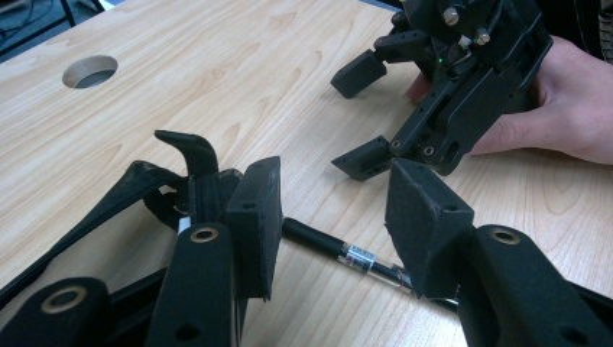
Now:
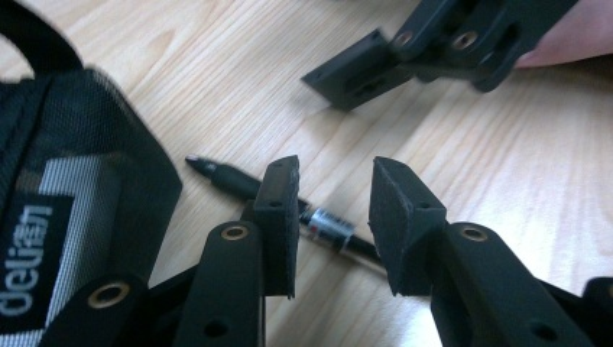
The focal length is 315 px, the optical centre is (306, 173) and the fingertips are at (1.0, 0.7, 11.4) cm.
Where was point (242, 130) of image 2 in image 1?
[295, 194]
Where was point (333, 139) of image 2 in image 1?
[356, 199]
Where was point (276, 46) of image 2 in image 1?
[312, 134]
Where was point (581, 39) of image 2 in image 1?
[501, 141]
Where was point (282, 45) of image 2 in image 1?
[316, 133]
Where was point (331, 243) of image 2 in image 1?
[361, 267]
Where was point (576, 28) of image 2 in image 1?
[498, 135]
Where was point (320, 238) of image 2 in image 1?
[353, 264]
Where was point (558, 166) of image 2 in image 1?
[507, 214]
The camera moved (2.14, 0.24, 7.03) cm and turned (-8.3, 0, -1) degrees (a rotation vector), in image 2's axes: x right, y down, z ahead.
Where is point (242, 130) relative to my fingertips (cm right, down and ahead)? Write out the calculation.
In image 1: (295, 194)
Lens distortion: small
Without the rotation = (295, 194) rotated by (8.3, 0, 1) degrees = (295, 148)
Parallax in x = 295 - 242 = 53 px
Pixels from centre = 295 - 306 = -11 px
Depth = (focal length * move right - pixels from centre * move ahead) / parallax = (315 * 2.14 - (-11) * 7.03) / 53 = (674.1 - (-77.33)) / 53 = 751.43 / 53 = 14.2 cm
Right of the camera = (x - centre x) * depth / focal length = (242 - 306) * 14.2 / 315 = -2.9 cm
Down from the camera = (y - centre y) * depth / focal length = (130 - 173) * 14.2 / 315 = -1.9 cm
From the fingertips = (right, down, depth) - fingertips = (-2.9, -1.9, 14.2) - (1.0, 0.7, 11.4) = (-3.9, -2.6, 2.8) cm
Between the fingers? no
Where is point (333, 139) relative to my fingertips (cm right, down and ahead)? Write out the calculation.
In image 1: (356, 199)
Lens distortion: small
Without the rotation = (356, 199) rotated by (8.3, 0, 1) degrees = (356, 154)
Parallax in x = 356 - 333 = 23 px
Pixels from centre = 356 - 306 = 50 px
Depth = (focal length * move right - pixels from centre * move ahead) / parallax = (315 * 2.14 - 50 * 7.03) / 23 = (674.1 - 351.5) / 23 = 322.6 / 23 = 14.0 cm
Right of the camera = (x - centre x) * depth / focal length = (333 - 306) * 14.0 / 315 = 1.2 cm
Down from the camera = (y - centre y) * depth / focal length = (139 - 173) * 14.0 / 315 = -1.5 cm
From the fingertips = (right, down, depth) - fingertips = (1.2, -1.5, 14.0) - (1.0, 0.7, 11.4) = (0.2, -2.2, 2.6) cm
Between the fingers? no
